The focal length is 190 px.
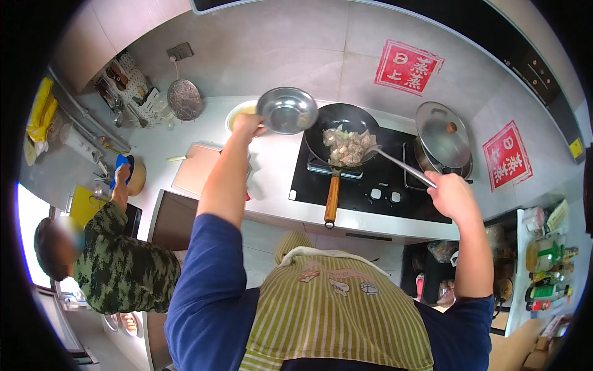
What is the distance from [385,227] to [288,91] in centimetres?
93.2

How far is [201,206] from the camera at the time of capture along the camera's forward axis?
12.62 inches

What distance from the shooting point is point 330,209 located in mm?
545

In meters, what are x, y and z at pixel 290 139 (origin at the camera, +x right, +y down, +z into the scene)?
(-0.083, -0.237, 0.844)

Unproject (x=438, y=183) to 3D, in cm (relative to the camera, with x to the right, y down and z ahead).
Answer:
(26.5, -1.6, 32.0)

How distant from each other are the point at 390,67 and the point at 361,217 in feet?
2.94

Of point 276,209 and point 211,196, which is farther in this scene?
point 276,209

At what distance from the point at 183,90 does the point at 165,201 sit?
0.63 m

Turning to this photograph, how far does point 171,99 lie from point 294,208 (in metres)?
0.96

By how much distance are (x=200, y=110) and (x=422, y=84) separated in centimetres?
114.3

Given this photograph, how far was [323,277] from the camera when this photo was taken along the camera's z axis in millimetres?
296

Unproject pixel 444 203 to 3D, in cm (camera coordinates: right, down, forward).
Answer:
(26.0, 2.3, 29.3)

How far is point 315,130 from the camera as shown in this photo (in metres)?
0.73

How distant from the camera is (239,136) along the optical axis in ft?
1.31

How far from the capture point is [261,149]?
0.84 metres

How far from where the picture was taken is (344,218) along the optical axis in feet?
3.89

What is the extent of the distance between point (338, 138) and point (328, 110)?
120mm

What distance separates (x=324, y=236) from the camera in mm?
1457

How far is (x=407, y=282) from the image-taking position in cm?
119.0
